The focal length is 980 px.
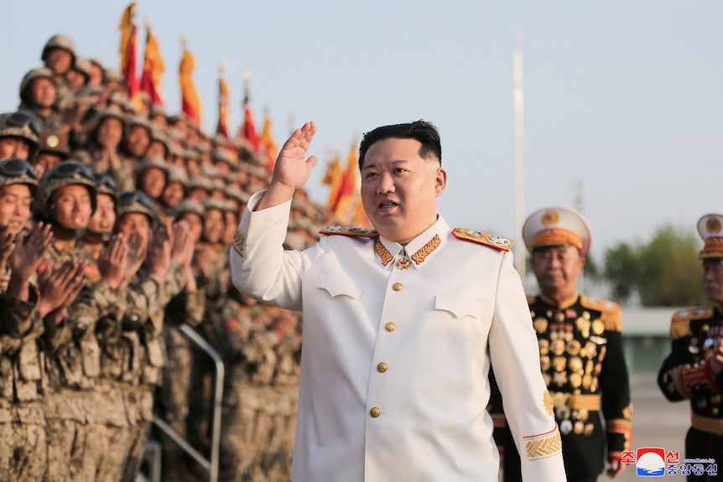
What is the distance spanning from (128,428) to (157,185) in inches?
160

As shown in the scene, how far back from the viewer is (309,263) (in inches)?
135

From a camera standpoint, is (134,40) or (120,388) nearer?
(120,388)

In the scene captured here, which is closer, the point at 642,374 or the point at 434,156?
the point at 434,156

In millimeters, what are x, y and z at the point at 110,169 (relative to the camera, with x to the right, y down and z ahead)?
(-2541, -721, 9961)

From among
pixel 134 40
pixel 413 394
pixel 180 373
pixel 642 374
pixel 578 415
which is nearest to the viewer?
pixel 413 394

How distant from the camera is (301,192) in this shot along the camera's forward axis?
25.4 m

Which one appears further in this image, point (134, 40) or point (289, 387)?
point (134, 40)

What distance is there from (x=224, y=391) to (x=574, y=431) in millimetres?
4317

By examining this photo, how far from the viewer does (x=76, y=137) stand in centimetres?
1008

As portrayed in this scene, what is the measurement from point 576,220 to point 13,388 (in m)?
3.28

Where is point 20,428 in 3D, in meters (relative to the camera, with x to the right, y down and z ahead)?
(-1.77, 0.98, 5.12)

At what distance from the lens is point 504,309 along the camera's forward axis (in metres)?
3.26

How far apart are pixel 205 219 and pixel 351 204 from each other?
62.8ft

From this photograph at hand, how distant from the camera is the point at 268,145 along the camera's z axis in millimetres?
27500

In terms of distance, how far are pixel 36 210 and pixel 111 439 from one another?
1.47 m

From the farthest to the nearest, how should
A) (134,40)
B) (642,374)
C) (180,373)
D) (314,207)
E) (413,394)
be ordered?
(642,374)
(314,207)
(134,40)
(180,373)
(413,394)

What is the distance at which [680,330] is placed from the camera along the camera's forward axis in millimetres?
6074

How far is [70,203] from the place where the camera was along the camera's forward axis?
598 centimetres

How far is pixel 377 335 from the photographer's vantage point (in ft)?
10.5

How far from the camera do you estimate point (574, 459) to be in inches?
207

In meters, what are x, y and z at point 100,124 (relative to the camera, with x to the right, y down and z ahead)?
(-2.68, -1.20, 10.11)

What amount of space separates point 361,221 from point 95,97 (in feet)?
58.4
